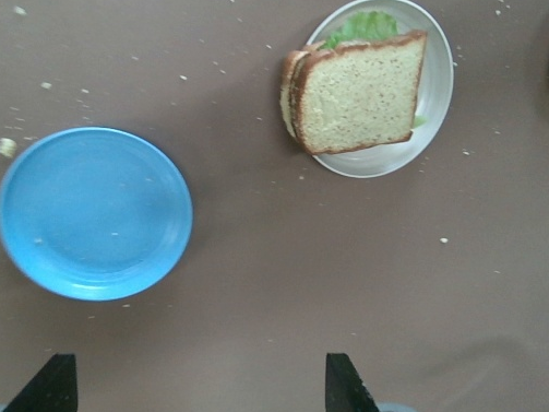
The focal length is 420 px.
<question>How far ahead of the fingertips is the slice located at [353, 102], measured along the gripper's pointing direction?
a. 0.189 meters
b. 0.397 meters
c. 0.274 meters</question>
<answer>c</answer>
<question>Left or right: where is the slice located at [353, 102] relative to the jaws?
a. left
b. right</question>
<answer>b</answer>
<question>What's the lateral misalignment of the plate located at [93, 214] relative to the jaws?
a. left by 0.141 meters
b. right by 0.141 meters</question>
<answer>a</answer>
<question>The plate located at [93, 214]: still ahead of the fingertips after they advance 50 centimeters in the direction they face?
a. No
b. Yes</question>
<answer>a</answer>
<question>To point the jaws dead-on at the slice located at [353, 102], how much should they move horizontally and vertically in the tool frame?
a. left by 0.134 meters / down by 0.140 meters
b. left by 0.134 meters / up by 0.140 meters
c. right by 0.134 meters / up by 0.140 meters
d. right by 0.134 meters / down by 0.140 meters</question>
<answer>c</answer>
